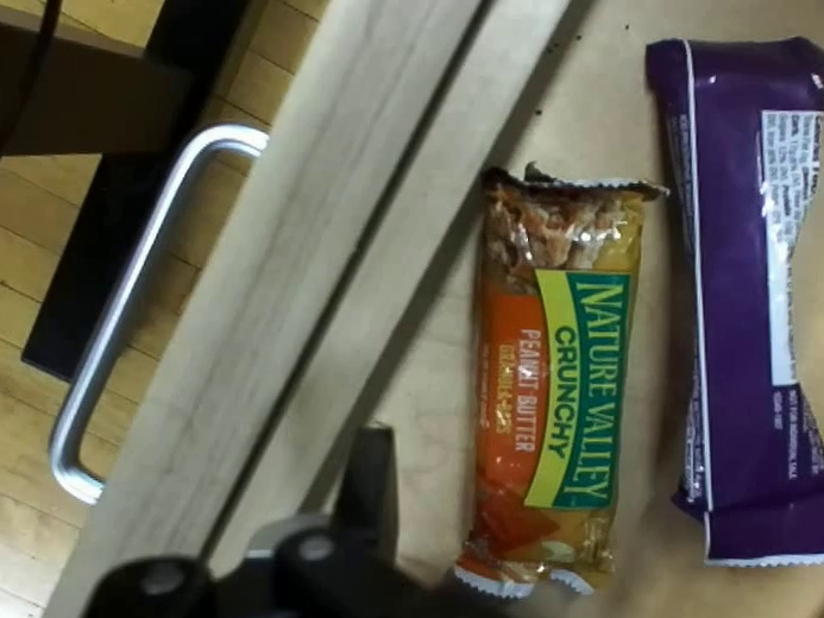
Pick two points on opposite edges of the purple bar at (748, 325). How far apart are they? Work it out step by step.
Physical size ≈ 14.4 cm
Endpoints: (739, 42), (756, 565)
Apparent size = √((756 − 739)² + (565 − 42)²) = 523 px
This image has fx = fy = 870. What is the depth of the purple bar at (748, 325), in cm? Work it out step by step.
Depth = focal length × physical size ÷ apparent size = 870 × 14.4 ÷ 523 = 24.0 cm
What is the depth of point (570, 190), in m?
0.227
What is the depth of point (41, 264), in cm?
95.4
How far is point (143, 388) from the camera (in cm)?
98.6
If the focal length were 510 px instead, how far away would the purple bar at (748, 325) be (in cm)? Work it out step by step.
Depth = focal length × physical size ÷ apparent size = 510 × 14.4 ÷ 523 = 14.0 cm
